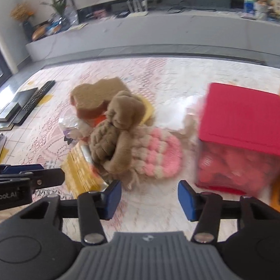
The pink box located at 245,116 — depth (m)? 0.208 m
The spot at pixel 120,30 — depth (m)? 1.633 m
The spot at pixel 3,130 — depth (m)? 0.515 m
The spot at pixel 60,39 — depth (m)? 1.870 m
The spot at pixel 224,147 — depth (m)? 0.206 m
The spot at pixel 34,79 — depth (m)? 0.720 m
